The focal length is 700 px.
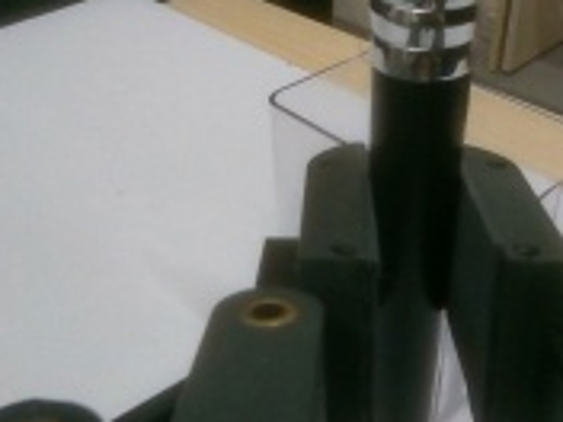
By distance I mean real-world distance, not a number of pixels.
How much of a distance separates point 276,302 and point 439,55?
2.9 cm

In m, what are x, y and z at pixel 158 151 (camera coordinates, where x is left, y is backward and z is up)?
(0.068, -0.392, 0.033)

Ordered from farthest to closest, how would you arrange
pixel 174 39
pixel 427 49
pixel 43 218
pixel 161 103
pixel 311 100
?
pixel 174 39, pixel 161 103, pixel 43 218, pixel 311 100, pixel 427 49

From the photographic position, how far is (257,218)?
345 millimetres

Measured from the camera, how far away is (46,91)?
44.8cm

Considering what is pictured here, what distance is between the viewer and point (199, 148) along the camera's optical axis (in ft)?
1.295

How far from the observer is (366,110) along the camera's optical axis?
25.8cm

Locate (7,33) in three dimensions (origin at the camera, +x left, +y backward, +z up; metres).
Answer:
(0.199, -0.517, 0.131)

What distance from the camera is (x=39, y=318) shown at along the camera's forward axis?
0.984 ft

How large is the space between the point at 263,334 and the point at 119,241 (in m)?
0.279

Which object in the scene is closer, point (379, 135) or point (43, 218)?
point (379, 135)

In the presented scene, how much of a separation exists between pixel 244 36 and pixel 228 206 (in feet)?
0.787

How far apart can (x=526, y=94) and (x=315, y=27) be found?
4.413ft

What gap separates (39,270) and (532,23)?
5.718 ft

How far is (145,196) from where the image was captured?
36.2cm

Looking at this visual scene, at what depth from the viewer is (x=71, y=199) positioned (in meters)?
0.362

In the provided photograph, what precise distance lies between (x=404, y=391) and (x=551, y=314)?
1.23 inches

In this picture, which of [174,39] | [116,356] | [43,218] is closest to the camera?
[116,356]

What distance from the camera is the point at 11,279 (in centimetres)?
31.9

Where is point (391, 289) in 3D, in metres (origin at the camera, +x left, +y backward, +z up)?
(-0.014, -0.089, -0.010)

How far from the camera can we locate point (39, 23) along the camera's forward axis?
529mm

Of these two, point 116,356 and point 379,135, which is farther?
point 116,356

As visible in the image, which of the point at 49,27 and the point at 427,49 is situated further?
the point at 49,27
